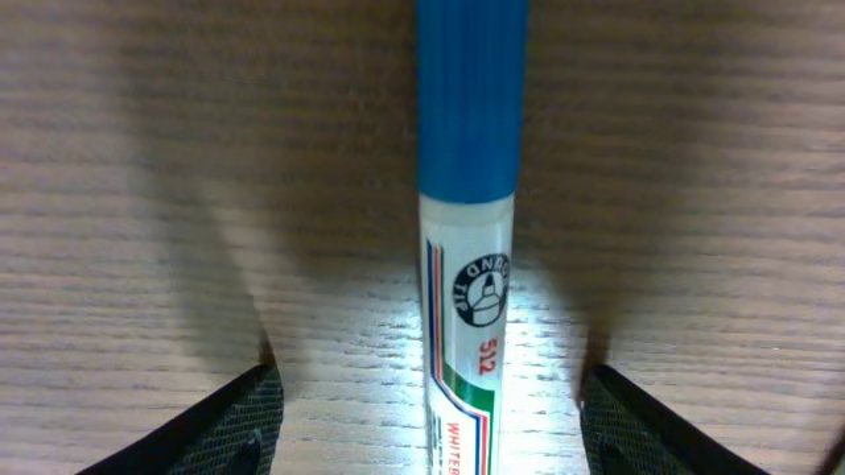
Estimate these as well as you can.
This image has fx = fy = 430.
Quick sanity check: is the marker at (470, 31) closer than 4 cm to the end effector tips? No.
